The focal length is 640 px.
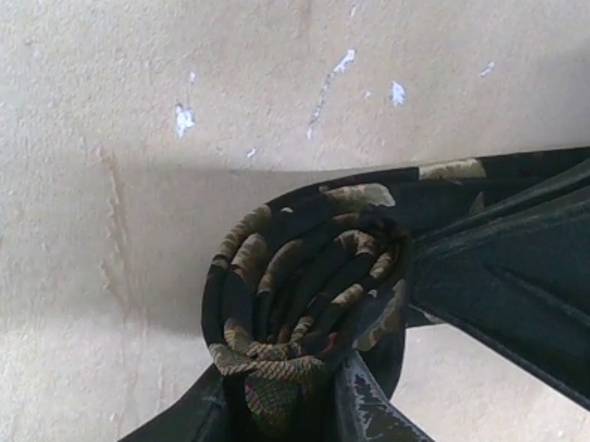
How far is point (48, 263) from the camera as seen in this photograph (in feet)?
0.599

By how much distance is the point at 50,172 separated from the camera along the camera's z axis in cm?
17.7

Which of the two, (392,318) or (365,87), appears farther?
(365,87)

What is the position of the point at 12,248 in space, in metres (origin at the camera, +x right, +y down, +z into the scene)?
(-0.077, 0.008, 0.178)

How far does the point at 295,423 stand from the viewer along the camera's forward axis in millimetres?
124

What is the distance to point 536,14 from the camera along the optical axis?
0.741ft

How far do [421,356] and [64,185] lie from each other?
141 mm

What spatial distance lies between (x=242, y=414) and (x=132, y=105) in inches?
3.80

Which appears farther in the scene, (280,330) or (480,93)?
(480,93)

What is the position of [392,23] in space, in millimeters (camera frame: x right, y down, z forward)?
(31, -63, 206)

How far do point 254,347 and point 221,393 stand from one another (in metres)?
0.023

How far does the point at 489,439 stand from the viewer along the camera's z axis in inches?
10.43

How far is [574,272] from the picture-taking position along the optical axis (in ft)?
0.562

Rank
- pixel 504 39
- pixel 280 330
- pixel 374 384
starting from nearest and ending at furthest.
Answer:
pixel 374 384 < pixel 280 330 < pixel 504 39

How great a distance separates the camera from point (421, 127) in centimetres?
21.8

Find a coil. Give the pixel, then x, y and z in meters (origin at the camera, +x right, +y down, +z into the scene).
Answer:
(303, 282), at (0.003, 0.016, 0.166)

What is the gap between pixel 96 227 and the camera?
0.607 feet

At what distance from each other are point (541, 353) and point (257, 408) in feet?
0.327
